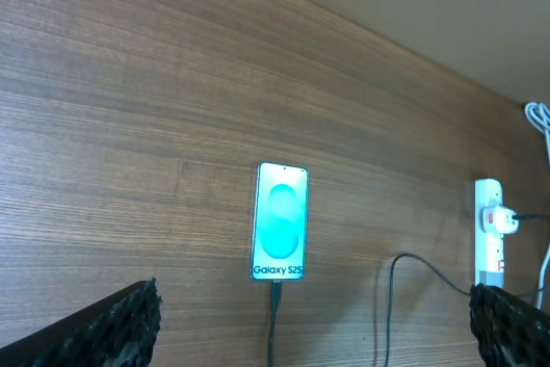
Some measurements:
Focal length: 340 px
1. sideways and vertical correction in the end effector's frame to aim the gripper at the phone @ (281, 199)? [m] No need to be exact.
left by 0.05 m, then down by 0.14 m
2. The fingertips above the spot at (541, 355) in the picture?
yes
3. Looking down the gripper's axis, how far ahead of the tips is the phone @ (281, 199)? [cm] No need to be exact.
31 cm
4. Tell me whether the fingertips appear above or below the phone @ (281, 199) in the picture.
below
